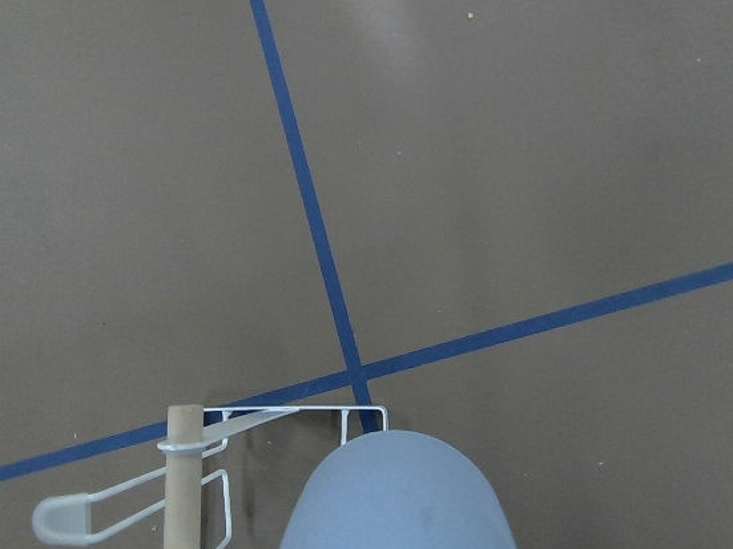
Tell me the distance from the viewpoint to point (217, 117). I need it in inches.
Maybe 17.4 inches.

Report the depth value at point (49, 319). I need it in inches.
17.2 inches from the camera.

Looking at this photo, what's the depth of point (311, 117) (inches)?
The camera is 17.0 inches from point (311, 117).

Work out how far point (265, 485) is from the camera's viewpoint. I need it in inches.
The depth is 15.8 inches.

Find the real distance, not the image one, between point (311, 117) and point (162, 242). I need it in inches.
They're about 5.4 inches apart.

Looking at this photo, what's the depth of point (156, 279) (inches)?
Depth: 17.0 inches.

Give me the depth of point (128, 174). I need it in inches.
The camera is 17.5 inches from point (128, 174).

